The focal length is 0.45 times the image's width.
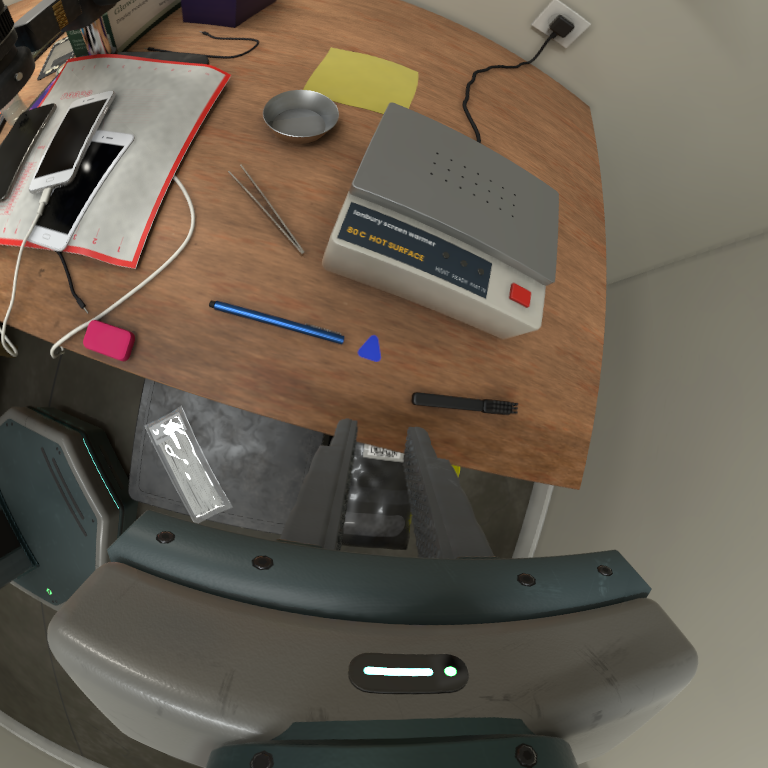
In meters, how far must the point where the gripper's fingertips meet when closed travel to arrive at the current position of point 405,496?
0.802

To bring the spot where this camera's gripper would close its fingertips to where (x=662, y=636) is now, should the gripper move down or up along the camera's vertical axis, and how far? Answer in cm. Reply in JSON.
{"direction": "down", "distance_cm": 1.8}

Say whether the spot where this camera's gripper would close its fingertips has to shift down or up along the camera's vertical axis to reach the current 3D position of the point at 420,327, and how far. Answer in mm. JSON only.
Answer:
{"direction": "up", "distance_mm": 88}

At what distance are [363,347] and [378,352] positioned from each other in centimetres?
1.4

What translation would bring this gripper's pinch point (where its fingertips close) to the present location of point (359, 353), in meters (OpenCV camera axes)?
(-0.019, -0.061, 0.094)

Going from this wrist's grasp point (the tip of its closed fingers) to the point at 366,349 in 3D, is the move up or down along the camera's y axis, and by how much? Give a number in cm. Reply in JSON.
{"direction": "up", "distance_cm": 6.5}

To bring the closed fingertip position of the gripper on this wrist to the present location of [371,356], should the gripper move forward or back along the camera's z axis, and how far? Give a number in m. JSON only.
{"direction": "forward", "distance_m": 0.097}

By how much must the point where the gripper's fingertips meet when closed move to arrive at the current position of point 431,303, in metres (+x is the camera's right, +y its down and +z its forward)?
(0.044, -0.107, 0.097)

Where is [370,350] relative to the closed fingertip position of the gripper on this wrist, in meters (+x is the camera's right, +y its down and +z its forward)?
(-0.010, -0.064, 0.097)

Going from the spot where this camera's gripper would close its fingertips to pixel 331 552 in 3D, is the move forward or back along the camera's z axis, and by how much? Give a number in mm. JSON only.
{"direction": "back", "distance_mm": 135}

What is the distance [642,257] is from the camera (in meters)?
0.898

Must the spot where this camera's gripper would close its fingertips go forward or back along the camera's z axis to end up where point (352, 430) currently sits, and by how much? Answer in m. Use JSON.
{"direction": "back", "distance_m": 0.022}

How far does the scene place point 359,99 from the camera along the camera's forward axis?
315 mm

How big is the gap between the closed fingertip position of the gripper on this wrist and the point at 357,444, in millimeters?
728

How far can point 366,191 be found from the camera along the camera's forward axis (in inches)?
9.23

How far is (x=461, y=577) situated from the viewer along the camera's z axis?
66 millimetres

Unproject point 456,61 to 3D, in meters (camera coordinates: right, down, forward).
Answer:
(0.116, -0.514, 0.372)

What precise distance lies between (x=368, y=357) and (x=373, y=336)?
0.019m

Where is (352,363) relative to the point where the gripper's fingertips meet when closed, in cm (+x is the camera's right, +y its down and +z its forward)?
(-2.5, -5.2, 9.2)

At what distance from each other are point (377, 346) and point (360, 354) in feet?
0.057
